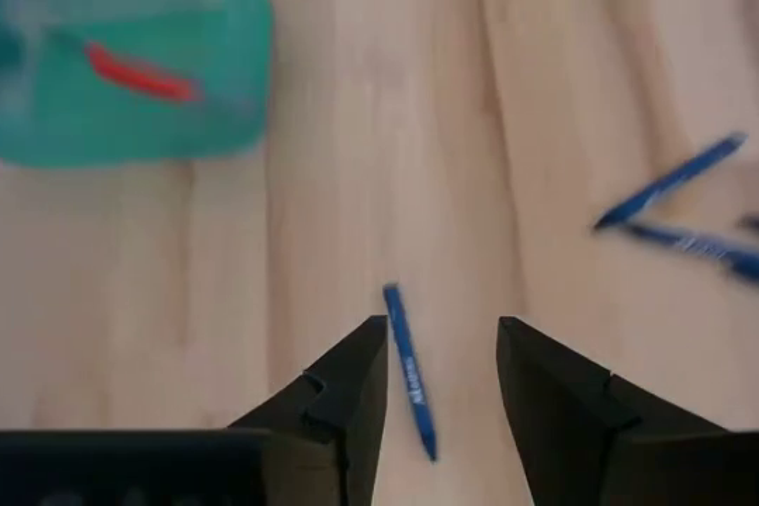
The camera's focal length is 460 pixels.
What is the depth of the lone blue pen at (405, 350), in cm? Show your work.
Actual size ~ 8.9 cm
Edges: (389, 284), (433, 462)
Size in pixels = sqrt((433 - 389)**2 + (462 - 284)**2) = 183 px
Distance = focal length * actual size / size in pixels = 460 * 8.9 / 183 = 22.4 cm
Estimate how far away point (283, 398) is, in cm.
6.6
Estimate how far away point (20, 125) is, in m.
0.28
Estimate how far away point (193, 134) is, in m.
0.25
